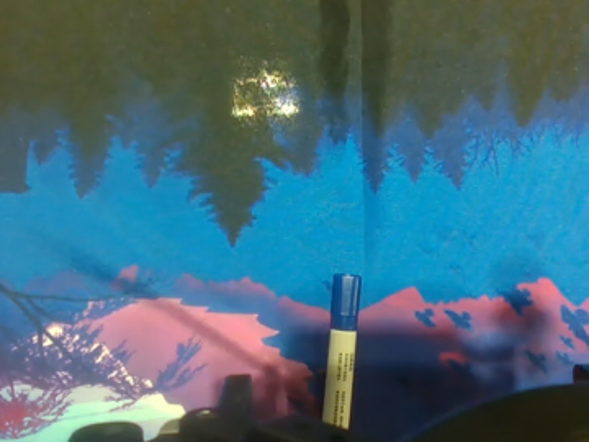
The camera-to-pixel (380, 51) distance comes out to 16.6 inches.
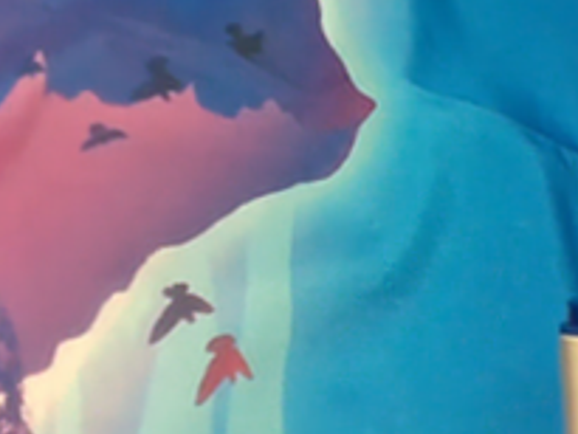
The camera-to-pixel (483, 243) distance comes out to 15.4 inches.
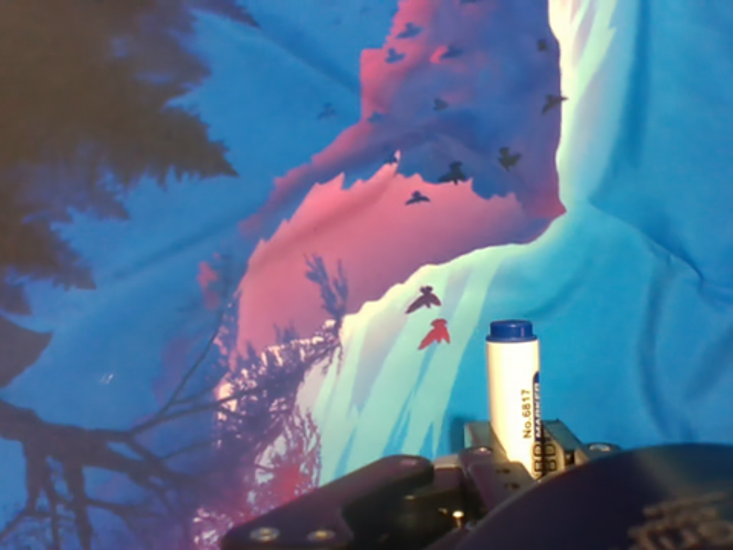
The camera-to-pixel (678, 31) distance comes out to 17.8 inches.
